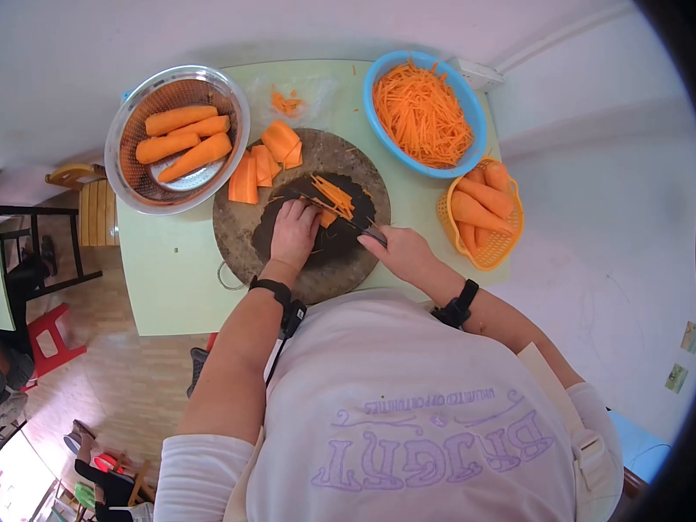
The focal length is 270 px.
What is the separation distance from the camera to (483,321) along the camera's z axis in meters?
0.334

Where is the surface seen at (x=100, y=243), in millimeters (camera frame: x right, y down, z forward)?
(-1003, -66, 736)

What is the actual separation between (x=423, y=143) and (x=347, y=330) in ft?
1.222

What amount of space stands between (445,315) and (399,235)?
0.143m

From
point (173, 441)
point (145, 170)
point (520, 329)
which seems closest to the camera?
point (173, 441)

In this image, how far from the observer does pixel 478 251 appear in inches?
23.86

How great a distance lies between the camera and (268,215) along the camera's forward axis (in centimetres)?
47.4

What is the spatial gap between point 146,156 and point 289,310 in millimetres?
421

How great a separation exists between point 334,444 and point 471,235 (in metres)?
0.561

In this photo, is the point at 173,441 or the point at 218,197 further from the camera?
the point at 218,197

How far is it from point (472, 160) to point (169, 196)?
0.629 metres

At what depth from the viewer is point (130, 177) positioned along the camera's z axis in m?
0.367

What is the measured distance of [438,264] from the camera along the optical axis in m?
0.386

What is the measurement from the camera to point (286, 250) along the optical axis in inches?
17.14

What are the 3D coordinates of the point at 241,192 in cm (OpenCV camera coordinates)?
(-18.9, -12.3, 43.9)

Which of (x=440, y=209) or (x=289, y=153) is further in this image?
(x=440, y=209)

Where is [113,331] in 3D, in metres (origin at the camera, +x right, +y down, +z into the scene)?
(-1.269, 0.415, 1.006)

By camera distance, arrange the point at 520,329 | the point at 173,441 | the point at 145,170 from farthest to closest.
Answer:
the point at 145,170, the point at 520,329, the point at 173,441

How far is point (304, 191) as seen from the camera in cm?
47.6

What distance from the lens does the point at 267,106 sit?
17.15 inches

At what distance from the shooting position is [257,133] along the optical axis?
17.62 inches

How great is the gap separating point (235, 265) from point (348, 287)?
0.223 meters
